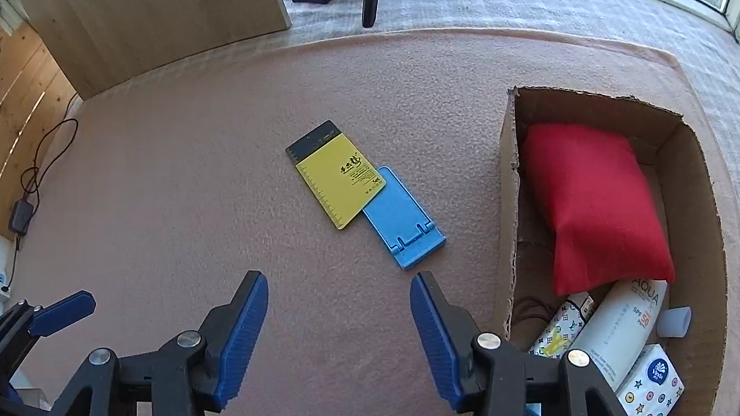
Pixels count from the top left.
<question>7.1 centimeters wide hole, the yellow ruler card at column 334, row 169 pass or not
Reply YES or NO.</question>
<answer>YES</answer>
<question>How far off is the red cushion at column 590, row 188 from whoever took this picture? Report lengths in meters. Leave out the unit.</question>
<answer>0.142</answer>
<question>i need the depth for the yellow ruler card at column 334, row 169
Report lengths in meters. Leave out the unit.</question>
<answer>0.259</answer>
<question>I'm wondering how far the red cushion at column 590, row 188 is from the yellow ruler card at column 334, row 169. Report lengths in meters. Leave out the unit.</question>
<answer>0.189</answer>
